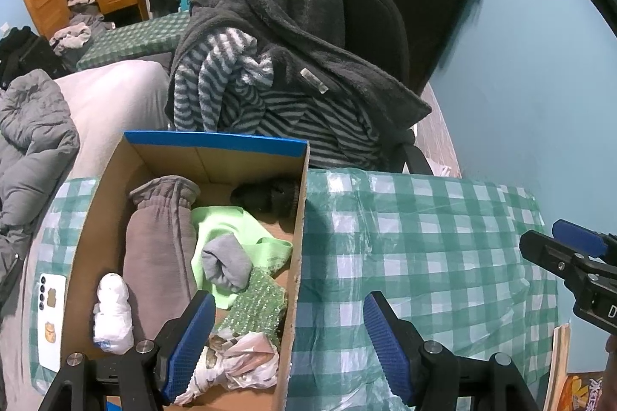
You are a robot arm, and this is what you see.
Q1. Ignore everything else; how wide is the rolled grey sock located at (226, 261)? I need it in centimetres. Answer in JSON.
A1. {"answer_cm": 5.4}

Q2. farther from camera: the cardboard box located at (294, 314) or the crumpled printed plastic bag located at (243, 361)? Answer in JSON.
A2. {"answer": "crumpled printed plastic bag"}

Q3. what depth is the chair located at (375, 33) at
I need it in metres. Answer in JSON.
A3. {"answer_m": 0.371}

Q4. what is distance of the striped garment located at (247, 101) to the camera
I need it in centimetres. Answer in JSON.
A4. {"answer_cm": 47.7}

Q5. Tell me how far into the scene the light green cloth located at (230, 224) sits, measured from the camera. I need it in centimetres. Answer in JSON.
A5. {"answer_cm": 33.1}

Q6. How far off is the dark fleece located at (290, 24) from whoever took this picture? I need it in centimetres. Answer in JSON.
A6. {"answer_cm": 34.6}

